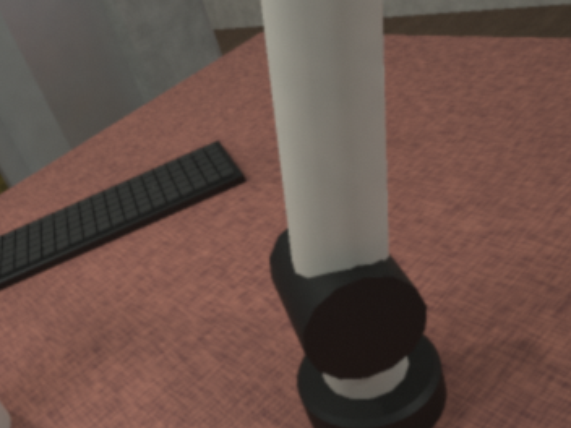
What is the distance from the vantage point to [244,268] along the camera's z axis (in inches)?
26.67

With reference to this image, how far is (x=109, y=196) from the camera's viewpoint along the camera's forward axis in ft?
2.86

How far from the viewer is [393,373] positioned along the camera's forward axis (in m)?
0.45

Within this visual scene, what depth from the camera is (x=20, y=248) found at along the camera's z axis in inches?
32.31

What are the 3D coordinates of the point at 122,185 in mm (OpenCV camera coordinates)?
(-228, -39, 890)

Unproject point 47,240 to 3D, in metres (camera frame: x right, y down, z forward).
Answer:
(-0.309, 0.035, 0.817)

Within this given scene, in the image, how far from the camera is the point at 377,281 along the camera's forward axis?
1.265 ft

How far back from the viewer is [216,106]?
1.08 m

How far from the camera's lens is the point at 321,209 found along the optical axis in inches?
14.68

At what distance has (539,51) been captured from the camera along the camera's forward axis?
0.90m

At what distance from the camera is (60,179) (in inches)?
40.09

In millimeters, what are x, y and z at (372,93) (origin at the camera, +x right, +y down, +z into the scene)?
(44, -62, 349)
